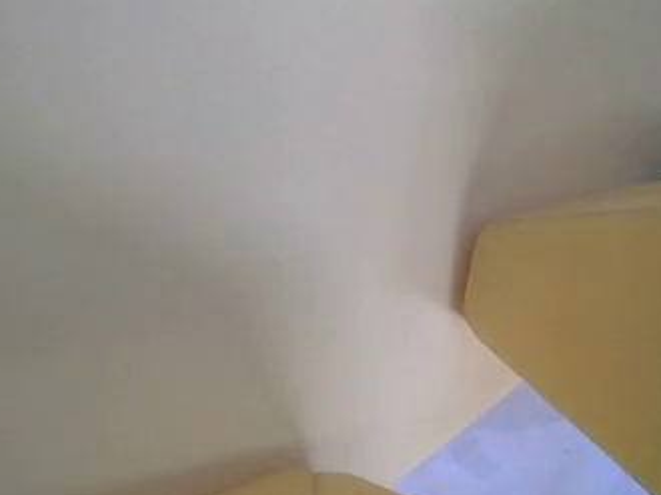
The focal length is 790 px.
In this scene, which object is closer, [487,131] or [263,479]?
[263,479]

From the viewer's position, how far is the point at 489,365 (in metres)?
0.12

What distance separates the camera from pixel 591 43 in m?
0.12

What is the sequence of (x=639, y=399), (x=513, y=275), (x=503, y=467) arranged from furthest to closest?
(x=503, y=467) > (x=513, y=275) > (x=639, y=399)

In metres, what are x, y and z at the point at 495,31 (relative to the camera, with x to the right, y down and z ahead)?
(0.023, -0.030, 0.108)

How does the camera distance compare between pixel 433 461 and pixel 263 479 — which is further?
pixel 433 461

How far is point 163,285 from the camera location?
0.271ft

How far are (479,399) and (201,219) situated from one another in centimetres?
5.3

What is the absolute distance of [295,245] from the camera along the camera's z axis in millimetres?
92

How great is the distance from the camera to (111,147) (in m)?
0.08

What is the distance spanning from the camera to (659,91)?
133mm

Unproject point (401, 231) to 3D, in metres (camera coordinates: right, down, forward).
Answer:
(0.009, -0.002, 0.102)

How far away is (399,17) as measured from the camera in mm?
97

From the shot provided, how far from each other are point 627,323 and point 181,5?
56 mm

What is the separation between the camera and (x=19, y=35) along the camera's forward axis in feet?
0.23

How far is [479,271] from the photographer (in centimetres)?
10.6

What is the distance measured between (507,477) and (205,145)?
0.232 ft

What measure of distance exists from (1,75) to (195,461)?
4.6 centimetres

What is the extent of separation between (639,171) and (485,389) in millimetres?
48

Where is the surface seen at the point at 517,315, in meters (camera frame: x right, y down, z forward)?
(0.023, 0.008, 0.097)

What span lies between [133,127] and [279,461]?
1.69 inches

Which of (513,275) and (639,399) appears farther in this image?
(513,275)

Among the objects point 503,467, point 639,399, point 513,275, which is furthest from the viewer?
point 503,467
